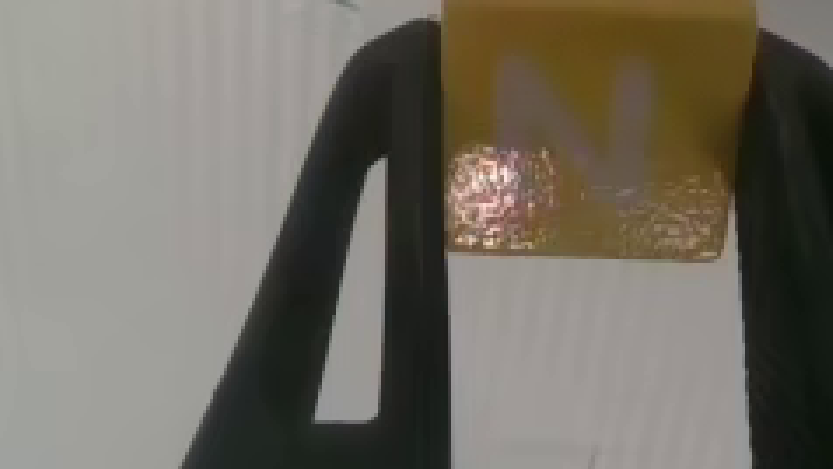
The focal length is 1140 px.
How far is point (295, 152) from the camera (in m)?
0.179
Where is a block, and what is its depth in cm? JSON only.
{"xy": [600, 40], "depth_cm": 11.0}
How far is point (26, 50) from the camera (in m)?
0.174
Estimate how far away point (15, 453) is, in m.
0.214
